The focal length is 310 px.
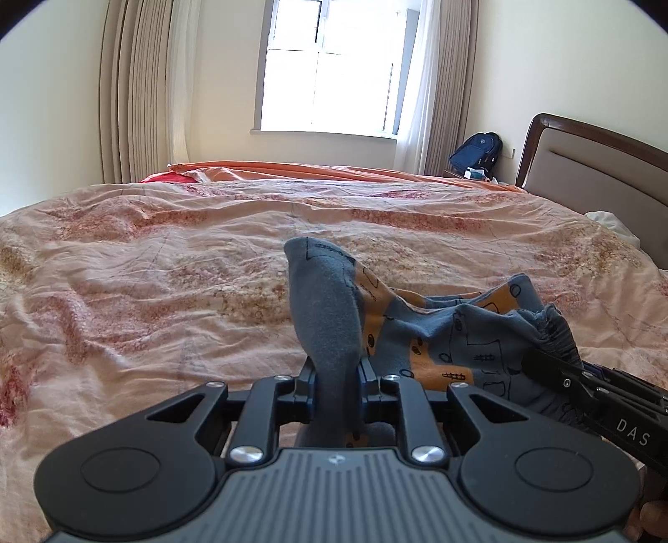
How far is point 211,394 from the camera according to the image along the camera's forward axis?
8.4 centimetres

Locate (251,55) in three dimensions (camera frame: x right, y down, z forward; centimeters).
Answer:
(-69.0, -187.4, 189.0)

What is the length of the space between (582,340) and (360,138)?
2.628 m

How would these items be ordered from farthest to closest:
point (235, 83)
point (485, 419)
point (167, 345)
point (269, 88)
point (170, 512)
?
1. point (269, 88)
2. point (235, 83)
3. point (167, 345)
4. point (485, 419)
5. point (170, 512)

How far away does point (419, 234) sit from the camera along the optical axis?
0.463 meters

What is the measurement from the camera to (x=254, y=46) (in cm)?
185.2

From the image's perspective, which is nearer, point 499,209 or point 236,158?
point 499,209

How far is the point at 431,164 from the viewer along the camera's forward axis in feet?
8.362

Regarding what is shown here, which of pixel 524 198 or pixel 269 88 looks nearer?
pixel 524 198

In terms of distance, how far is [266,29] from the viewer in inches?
70.68

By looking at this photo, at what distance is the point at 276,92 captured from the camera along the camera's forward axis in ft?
8.239

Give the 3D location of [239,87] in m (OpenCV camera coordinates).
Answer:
(-0.783, -1.621, 2.017)

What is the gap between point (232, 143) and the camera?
224.8cm

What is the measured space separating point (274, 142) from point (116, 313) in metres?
2.452

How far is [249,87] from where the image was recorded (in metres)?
2.038

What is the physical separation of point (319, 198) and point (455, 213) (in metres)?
0.271

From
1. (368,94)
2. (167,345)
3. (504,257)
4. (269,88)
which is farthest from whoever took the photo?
(368,94)

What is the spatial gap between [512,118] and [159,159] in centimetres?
276.2

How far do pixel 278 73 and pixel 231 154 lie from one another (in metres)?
1.049

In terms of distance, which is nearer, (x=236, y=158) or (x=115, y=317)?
(x=115, y=317)

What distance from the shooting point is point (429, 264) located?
15.41 inches

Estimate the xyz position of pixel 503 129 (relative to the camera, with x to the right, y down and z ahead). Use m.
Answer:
(1.327, -1.277, 1.973)
